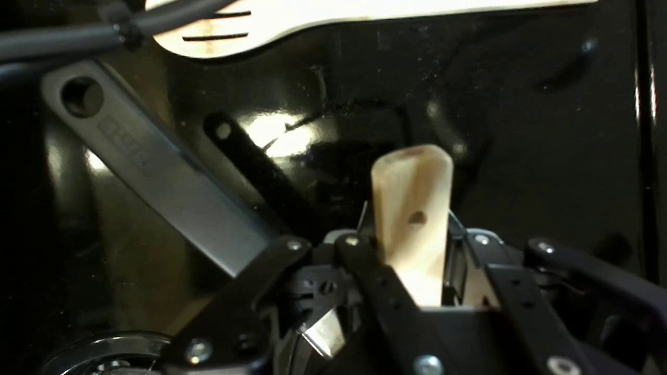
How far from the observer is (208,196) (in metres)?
0.167

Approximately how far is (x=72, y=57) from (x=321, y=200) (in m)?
0.166

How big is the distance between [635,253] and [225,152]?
0.983 feet

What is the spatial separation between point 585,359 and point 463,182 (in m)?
0.208

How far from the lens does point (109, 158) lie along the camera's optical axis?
15.7 centimetres

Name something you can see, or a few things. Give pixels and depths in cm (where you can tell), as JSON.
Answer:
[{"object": "cable", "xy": [68, 41]}, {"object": "cooking stick", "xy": [416, 177], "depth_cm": 13.4}]

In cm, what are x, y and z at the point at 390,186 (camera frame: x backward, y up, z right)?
(-13.4, 0.1, 1.9)

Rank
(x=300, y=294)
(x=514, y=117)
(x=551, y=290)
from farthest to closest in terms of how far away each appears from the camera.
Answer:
(x=514, y=117) → (x=300, y=294) → (x=551, y=290)

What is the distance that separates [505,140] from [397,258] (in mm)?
168

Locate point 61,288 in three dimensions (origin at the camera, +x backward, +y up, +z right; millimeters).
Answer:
(-276, -73, -198)

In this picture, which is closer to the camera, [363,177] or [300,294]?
[300,294]

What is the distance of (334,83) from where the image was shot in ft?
0.867

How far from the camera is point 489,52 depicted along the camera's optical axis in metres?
0.262

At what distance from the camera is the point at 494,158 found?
268 mm

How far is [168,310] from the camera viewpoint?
279 mm

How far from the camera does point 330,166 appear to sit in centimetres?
27.0

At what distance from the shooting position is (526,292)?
0.306ft

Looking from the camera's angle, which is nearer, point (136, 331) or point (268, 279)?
point (268, 279)
